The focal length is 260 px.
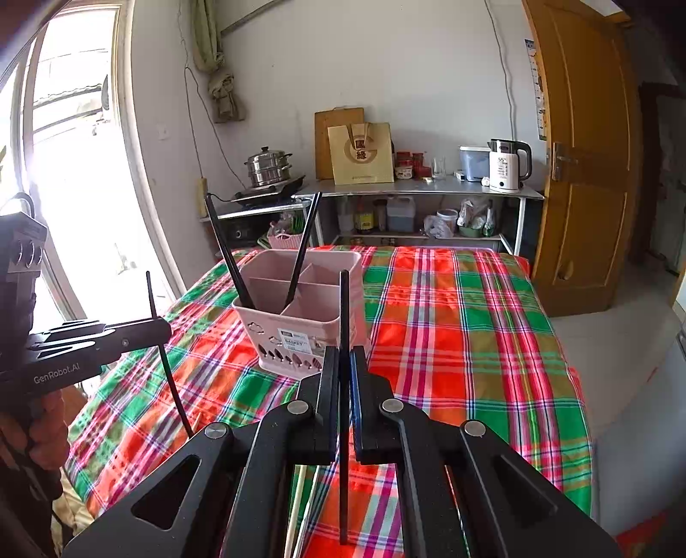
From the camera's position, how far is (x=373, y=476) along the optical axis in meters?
0.21

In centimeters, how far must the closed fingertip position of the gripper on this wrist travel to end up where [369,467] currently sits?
17.0

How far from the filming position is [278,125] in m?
1.45

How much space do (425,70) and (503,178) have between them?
0.80 meters

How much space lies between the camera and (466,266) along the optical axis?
0.50 m

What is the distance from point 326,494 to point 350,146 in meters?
1.34

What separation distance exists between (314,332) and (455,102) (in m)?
1.53

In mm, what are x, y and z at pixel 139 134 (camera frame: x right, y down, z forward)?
(-1040, -792, 883)

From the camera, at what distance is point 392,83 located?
1.15m

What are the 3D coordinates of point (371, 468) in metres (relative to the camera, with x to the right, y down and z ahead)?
(0.031, 0.179, 0.217)

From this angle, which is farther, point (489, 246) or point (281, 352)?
point (489, 246)

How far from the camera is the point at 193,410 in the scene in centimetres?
29.5

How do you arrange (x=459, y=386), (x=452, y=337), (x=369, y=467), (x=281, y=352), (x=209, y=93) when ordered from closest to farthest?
(x=369, y=467) → (x=459, y=386) → (x=281, y=352) → (x=452, y=337) → (x=209, y=93)

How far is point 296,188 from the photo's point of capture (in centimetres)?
146.5

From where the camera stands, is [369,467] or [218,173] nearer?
[369,467]

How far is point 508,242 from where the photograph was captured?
1226 millimetres

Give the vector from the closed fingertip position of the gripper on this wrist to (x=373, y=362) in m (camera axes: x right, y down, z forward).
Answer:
(0.041, 0.062, 0.210)

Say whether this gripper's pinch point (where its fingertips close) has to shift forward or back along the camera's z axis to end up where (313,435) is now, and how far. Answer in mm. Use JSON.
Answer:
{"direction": "back", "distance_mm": 61}

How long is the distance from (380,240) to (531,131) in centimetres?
122.3

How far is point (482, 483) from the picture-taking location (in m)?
0.04

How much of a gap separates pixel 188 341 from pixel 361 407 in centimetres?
44.5

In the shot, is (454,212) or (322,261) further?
(454,212)

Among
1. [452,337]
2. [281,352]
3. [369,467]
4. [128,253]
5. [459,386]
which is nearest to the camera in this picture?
[369,467]

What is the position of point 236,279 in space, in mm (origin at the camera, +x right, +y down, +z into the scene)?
(-131, -11, 312)

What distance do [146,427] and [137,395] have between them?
8.1 cm

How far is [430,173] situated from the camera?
51.08 inches

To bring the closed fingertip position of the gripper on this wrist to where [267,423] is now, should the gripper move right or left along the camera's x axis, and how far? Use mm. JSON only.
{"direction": "left", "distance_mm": 22}
